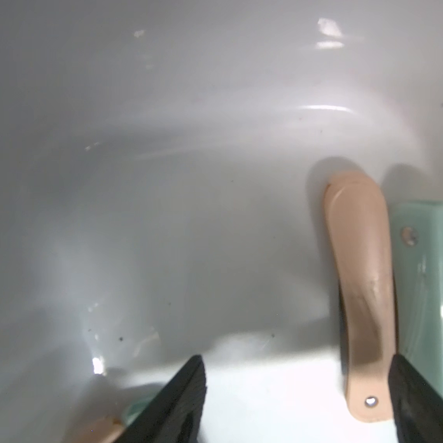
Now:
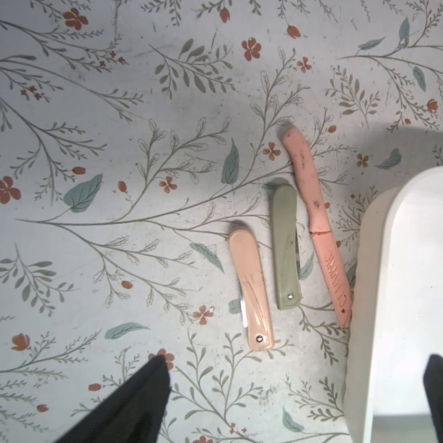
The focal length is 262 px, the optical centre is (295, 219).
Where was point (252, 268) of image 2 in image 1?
out of view
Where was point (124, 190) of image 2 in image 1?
out of view
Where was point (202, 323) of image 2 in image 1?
out of view
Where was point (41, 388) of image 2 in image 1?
out of view
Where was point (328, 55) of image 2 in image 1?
out of view
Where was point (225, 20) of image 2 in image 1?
out of view
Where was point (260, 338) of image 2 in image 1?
out of view
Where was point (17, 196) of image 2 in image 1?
out of view
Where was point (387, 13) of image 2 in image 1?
out of view
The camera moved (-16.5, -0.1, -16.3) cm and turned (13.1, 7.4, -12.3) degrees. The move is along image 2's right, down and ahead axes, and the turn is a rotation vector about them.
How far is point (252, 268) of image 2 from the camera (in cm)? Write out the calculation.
Same point in image 1: out of view, so can't triangulate
Estimated depth ≈ 21.5 cm
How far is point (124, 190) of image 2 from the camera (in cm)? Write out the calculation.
Same point in image 1: out of view, so can't triangulate
Estimated depth ≈ 20.4 cm
